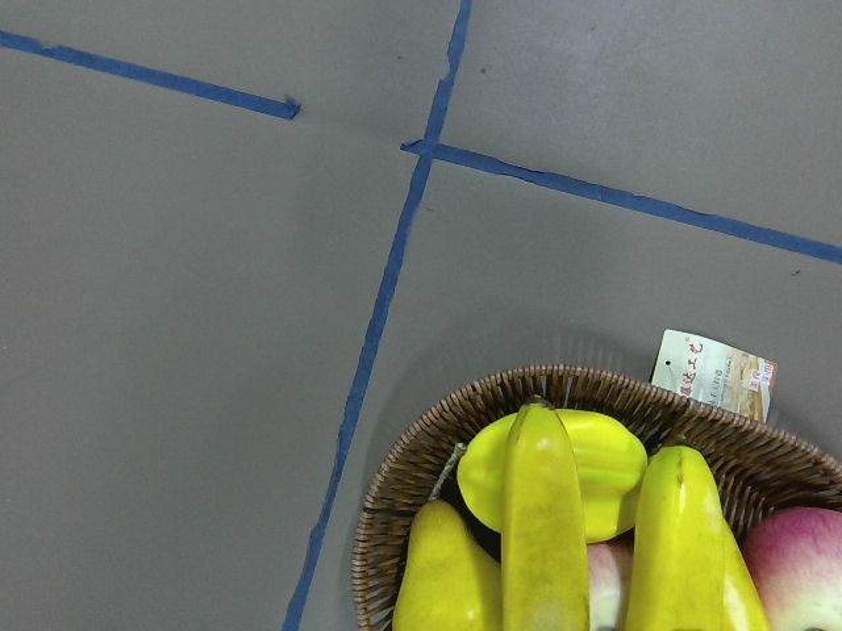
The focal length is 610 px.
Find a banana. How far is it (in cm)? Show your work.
Position in the image: (542, 538)
Edges: (503, 515), (583, 515)
Apparent span = 583 - 503 = 80 px
True span ≈ 3.6 cm
Depth = focal length * true span / apparent span = 610 * 3.6 / 80 = 27.4 cm
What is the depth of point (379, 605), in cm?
34.8
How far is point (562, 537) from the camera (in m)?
0.272
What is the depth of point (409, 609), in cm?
31.1
